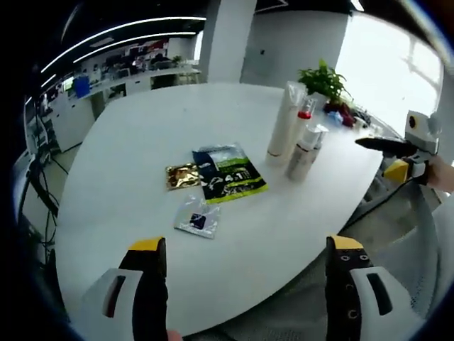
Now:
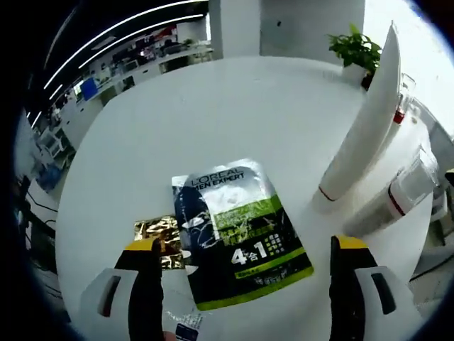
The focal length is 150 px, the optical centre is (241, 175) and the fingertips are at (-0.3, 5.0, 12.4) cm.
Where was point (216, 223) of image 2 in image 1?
[217, 165]
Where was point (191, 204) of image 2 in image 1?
[203, 158]
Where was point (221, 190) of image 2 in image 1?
[219, 153]
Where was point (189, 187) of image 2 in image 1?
[201, 152]
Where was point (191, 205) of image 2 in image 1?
[203, 159]
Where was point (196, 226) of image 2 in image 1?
[206, 167]
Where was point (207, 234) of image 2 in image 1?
[212, 169]
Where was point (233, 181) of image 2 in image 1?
[224, 150]
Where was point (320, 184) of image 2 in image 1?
[268, 147]
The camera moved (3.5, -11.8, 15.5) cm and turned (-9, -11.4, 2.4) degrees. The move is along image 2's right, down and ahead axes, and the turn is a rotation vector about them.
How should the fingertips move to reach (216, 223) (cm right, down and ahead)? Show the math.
Same point in image 1: (217, 165)
Lens distortion: small
Without the rotation = (217, 165) rotated by (9, 11.4, -2.4) degrees = (246, 141)
Parallax in y = 141 - 223 = -82 px
Pixels from centre = 141 - 175 = -34 px
Depth = (focal length * move down - pixels from centre * move ahead) / parallax = (150 * (-11.8) - (-34) * 15.5) / (-82) = (-1770 - (-527)) / (-82) = -1243 / (-82) = 15.2 cm
Right of the camera ~ -2.6 cm
Down from the camera ~ 5.1 cm
From the fingertips = (right, down, depth) - fingertips = (-2.6, 5.1, 15.2) - (-0.3, 5.0, 12.4) = (-2.3, 0.1, 2.8) cm
If I closed now, would that point be between the fingertips? no
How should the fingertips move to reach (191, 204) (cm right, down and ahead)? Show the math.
Same point in image 1: (203, 158)
Lens distortion: small
Without the rotation = (203, 158) rotated by (9, 11.4, -2.4) degrees = (232, 135)
Parallax in y = 135 - 204 = -69 px
Pixels from centre = 135 - 175 = -40 px
Depth = (focal length * move down - pixels from centre * move ahead) / parallax = (150 * (-11.8) - (-40) * 15.5) / (-69) = (-1770 - (-620)) / (-69) = -1150 / (-69) = 16.7 cm
Right of the camera ~ -5.8 cm
Down from the camera ~ 3.4 cm
From the fingertips = (right, down, depth) - fingertips = (-5.8, 3.4, 16.7) - (-0.3, 5.0, 12.4) = (-5.5, -1.6, 4.3) cm
If I closed now, would that point be between the fingertips? no
